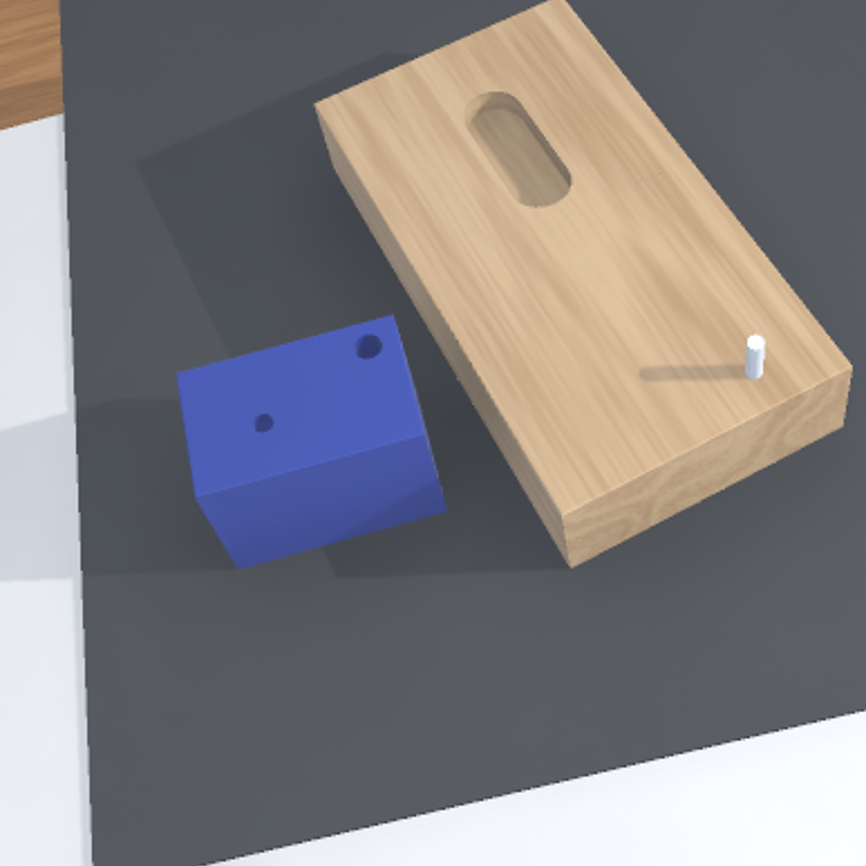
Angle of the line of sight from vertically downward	31 deg
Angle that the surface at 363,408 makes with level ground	0 deg
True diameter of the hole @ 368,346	0.9 cm
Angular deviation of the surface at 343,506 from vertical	0 deg
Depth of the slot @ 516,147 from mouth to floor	1.0 cm
